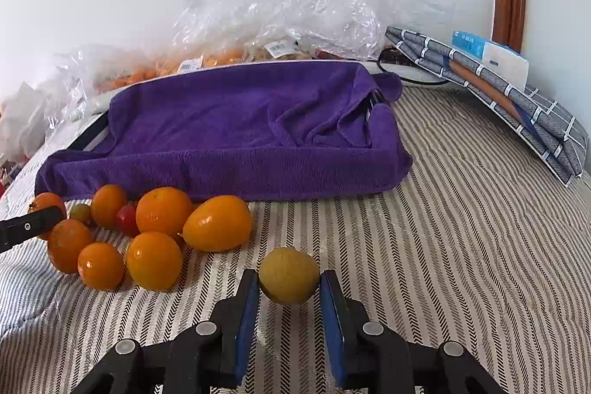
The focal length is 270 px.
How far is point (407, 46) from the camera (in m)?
0.307
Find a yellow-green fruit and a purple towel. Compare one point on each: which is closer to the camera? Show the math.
Yellow-green fruit: pixel (290, 275), depth ≈ 10.5 cm
Purple towel: pixel (280, 129), depth ≈ 23.1 cm
Comparison: 10.5 < 23.1
Closer to the camera: yellow-green fruit
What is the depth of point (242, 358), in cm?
6.8
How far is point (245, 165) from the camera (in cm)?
17.1
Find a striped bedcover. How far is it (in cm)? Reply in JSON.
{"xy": [510, 263], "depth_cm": 13.2}
